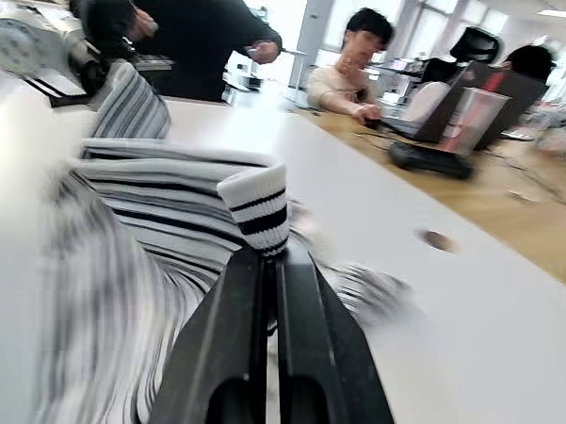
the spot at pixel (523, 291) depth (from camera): 12.7in
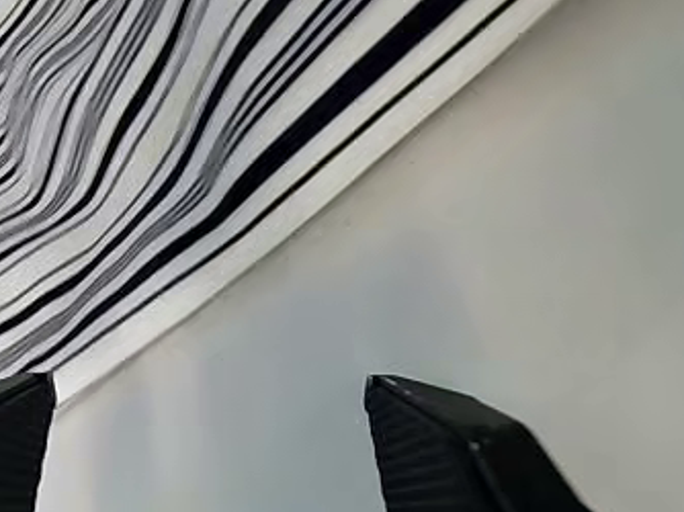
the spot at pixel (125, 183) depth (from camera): 6.6in
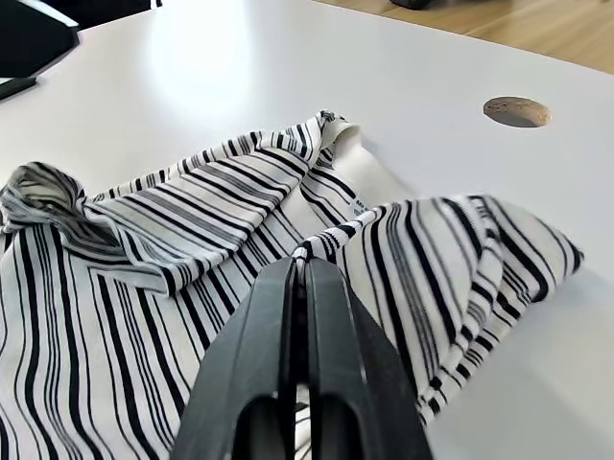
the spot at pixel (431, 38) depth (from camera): 13.5in
